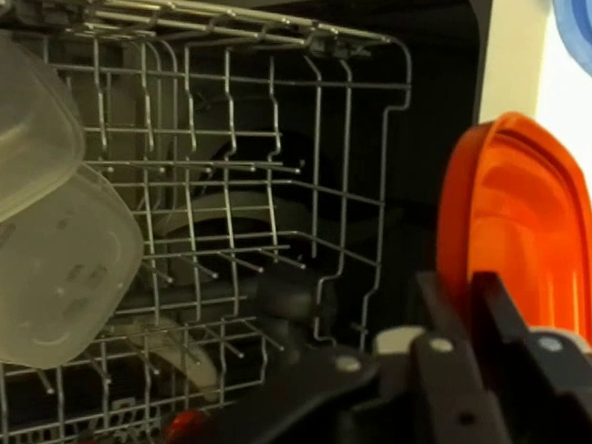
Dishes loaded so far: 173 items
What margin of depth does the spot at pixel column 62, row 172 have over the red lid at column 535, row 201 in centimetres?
28.3 cm.
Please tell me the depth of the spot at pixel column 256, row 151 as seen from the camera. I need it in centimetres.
68.3 cm.
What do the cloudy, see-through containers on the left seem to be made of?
They seem to be made of translucent plastic.
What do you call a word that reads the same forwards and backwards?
A palindrome.
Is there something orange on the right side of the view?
Yes, there is.
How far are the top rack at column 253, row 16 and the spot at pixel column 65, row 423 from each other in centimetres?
40.2 cm.
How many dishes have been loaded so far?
So far, 173 items have been loaded.
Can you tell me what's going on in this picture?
A dark gripper holds an orange plastic item beside an open dishwasher rack that has translucent plastic containers on its left side.
